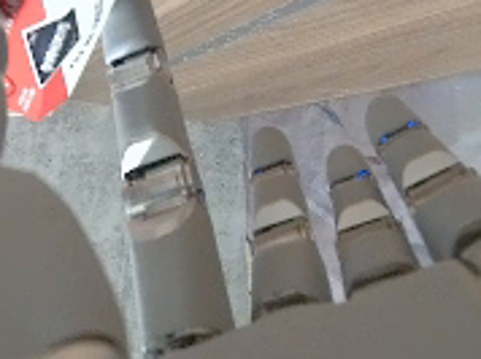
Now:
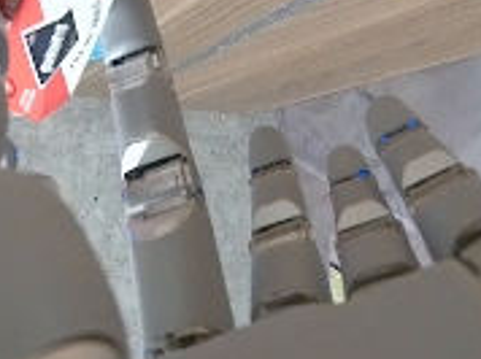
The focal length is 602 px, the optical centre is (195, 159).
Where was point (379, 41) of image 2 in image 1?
[338, 61]
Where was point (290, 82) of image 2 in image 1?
[253, 93]
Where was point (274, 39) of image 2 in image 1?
[237, 53]
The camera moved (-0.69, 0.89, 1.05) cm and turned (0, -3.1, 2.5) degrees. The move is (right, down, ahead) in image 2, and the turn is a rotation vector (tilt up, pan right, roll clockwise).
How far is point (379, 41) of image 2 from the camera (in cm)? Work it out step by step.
Same point in image 1: (338, 61)
Lens distortion: small, but non-square pixels can throw off triangulation
Depth by eye ≈ 60.4 cm
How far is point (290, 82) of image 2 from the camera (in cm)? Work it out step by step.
Same point in image 1: (253, 93)
Lens distortion: small, but non-square pixels can throw off triangulation
Depth by eye ≈ 81.0 cm
